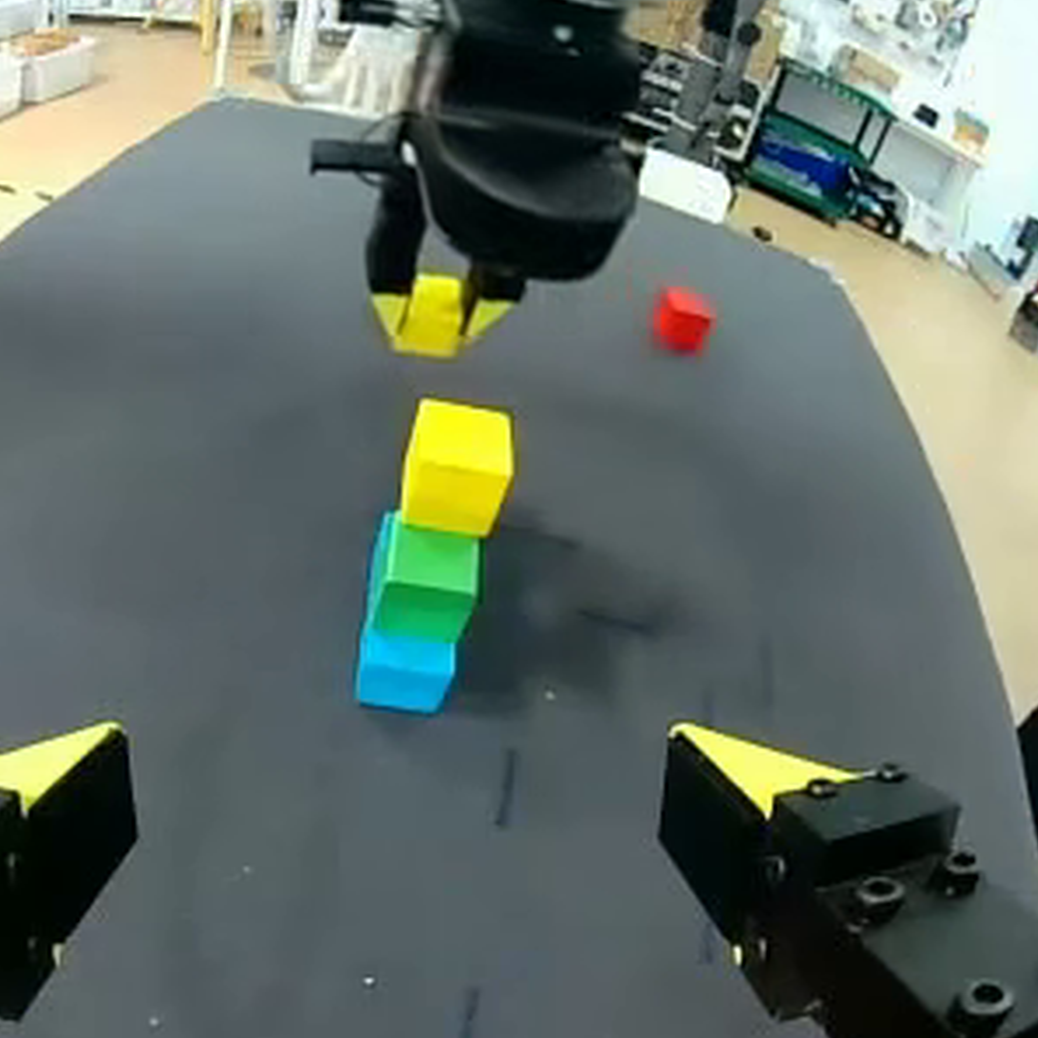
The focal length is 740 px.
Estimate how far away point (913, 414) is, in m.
1.946
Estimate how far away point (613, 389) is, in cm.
42.9
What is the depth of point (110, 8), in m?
3.469
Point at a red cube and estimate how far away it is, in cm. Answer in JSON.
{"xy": [686, 319], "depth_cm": 46.6}
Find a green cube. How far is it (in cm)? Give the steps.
Location: (421, 571)
Endpoints: (415, 637), (432, 530)
Size in the image = sqrt((432 - 415)**2 + (637 - 530)**2) = 108 px
Actual size ~ 3.6 cm
Distance = focal length * actual size / size in the image = 740 * 3.6 / 108 = 24.7 cm
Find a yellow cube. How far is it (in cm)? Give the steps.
Location: (459, 449)
Endpoints: (448, 528), (469, 407)
Size in the image = sqrt((469 - 448)**2 + (528 - 407)**2) = 123 px
Actual size ~ 4.0 cm
Distance = focal length * actual size / size in the image = 740 * 4.0 / 123 = 24.1 cm
